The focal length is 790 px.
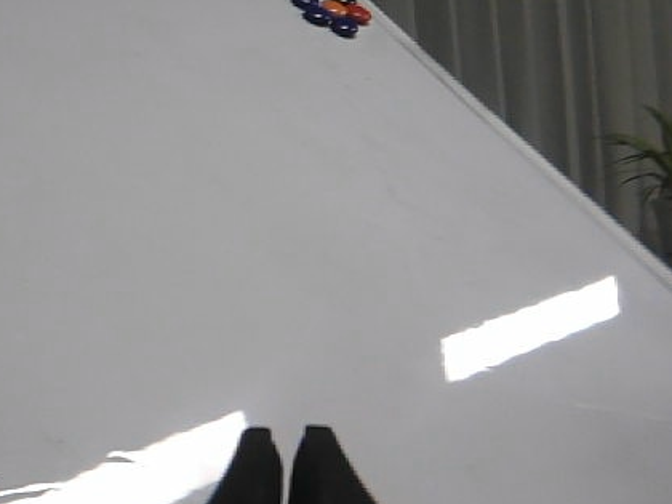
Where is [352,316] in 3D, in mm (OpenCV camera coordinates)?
(10, 40, 488)

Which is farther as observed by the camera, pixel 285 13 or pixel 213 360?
pixel 285 13

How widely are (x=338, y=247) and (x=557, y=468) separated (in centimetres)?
19.1

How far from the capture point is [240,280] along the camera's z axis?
1.550 ft

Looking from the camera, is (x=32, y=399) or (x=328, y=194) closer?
(x=32, y=399)

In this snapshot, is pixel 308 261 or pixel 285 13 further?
pixel 285 13

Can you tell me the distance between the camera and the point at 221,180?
53.2cm

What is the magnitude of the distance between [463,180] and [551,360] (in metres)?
0.18

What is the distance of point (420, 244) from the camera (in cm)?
56.9

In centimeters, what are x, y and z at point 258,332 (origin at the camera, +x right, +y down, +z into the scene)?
(-4.4, 4.6, 44.8)

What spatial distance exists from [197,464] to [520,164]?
43.7 centimetres

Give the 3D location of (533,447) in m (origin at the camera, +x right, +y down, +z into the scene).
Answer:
(0.113, 0.113, 0.464)

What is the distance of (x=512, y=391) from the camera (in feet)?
1.62

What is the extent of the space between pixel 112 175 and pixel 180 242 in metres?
0.07

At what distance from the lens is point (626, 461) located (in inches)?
19.20

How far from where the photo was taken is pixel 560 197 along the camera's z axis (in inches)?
26.96

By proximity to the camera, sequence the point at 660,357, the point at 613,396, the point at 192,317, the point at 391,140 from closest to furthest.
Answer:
the point at 192,317, the point at 613,396, the point at 660,357, the point at 391,140

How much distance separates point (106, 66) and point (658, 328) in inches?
17.73

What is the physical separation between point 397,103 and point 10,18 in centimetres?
32.3

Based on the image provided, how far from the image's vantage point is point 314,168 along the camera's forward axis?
584 millimetres

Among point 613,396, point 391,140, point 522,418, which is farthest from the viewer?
point 391,140

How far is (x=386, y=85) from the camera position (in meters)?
0.71

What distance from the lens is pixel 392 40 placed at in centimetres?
78.5
